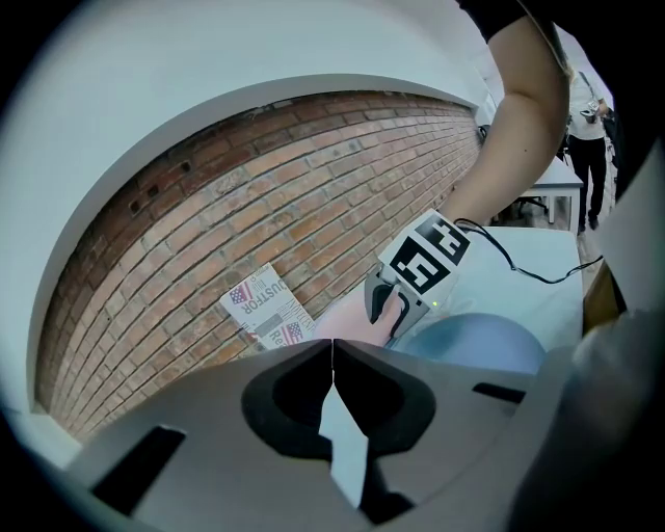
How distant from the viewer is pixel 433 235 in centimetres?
14.5

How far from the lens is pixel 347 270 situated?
1.978ft

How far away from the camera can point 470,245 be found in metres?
0.139

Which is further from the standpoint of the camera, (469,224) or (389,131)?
(389,131)

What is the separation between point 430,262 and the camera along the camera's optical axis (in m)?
0.139

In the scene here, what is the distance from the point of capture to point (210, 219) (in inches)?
15.20

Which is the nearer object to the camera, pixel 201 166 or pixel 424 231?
pixel 424 231

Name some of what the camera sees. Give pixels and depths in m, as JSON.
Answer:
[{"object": "brick wall", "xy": [260, 207], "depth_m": 0.445}]

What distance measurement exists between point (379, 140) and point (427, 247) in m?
0.737

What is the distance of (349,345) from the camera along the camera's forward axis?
9.5 cm

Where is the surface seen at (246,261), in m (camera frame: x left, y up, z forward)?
(0.267, -0.004, 0.445)

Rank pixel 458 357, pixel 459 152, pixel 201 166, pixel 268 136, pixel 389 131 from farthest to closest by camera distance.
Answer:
pixel 459 152 → pixel 389 131 → pixel 268 136 → pixel 201 166 → pixel 458 357

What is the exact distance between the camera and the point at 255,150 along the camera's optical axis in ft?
1.345

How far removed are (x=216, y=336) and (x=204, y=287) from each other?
0.172m

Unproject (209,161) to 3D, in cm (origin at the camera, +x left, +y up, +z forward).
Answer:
(38.0, 30.2, 35.6)

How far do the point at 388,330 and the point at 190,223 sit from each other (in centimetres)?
58.7

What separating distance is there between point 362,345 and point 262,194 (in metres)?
0.496

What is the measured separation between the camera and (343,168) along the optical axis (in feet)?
1.804
